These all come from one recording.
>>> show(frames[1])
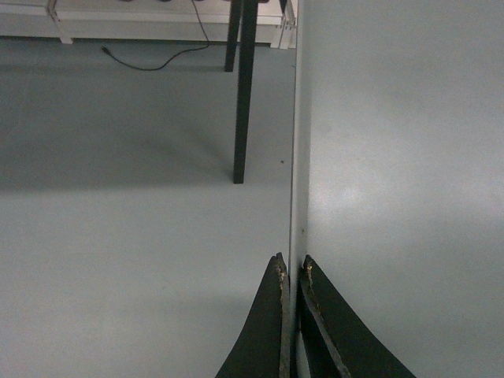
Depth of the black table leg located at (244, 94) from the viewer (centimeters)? 83.5cm
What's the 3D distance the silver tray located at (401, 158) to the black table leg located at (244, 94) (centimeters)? 76.5cm
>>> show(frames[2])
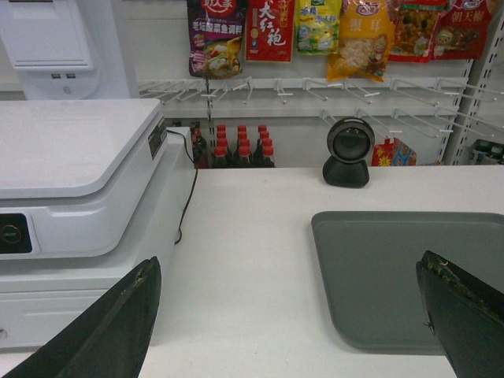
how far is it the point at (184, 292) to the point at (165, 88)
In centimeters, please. 79.7cm
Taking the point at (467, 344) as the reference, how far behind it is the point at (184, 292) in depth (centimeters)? 32.4cm
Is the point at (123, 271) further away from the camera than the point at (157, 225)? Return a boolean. false
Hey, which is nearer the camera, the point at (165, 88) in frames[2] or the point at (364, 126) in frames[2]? the point at (364, 126) in frames[2]
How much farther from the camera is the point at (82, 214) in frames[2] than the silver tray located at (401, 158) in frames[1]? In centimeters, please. 14.3cm
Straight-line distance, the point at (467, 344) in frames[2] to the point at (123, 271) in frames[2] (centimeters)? 27.3cm
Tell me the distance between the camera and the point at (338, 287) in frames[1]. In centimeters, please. 10.1cm
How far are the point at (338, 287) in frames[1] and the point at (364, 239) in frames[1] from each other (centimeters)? 1.9cm
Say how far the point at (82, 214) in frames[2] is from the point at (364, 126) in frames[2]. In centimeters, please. 50.4cm
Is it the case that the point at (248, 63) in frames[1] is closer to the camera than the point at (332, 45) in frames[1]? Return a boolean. false
